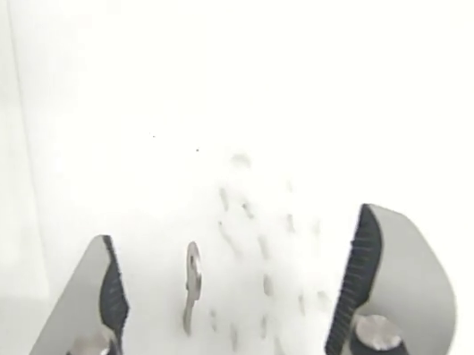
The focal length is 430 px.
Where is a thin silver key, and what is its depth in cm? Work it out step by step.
Position in the image: (191, 290)
Opposite edges: (190, 334), (195, 243)
Size in pixels = √((195 − 190)² + (334 − 243)²) = 91 px
Physical size ≈ 3.2 cm
Distance = focal length × physical size / size in pixels = 430 × 3.2 / 91 = 15.1 cm
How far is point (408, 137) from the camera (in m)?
0.197
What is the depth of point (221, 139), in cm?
16.6
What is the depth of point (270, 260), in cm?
16.4
